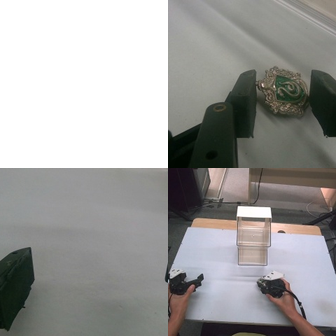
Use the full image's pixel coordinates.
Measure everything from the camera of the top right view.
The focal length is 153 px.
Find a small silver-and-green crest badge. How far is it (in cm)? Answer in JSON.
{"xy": [285, 92], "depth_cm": 10.0}
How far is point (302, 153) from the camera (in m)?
0.094
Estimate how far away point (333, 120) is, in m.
0.073
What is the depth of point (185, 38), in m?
0.131
